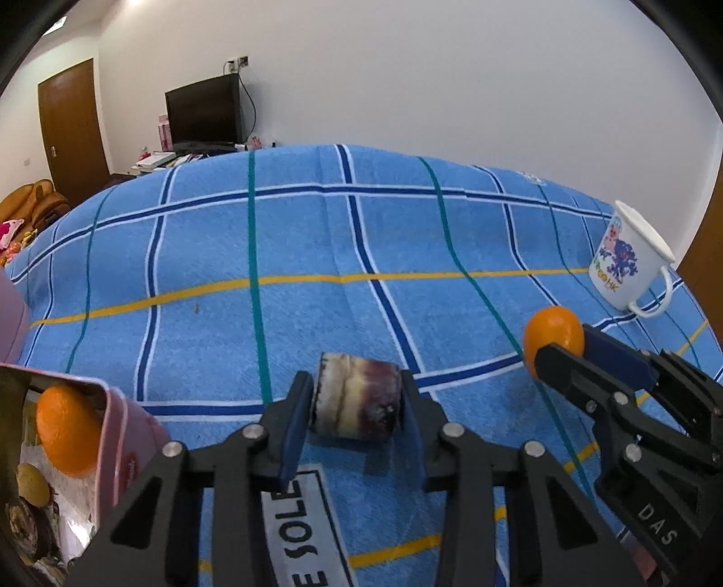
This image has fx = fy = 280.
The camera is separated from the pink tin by 2.9 inches.
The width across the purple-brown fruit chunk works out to 1.2 inches.
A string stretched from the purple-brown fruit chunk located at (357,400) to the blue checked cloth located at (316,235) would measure 5.2 inches.
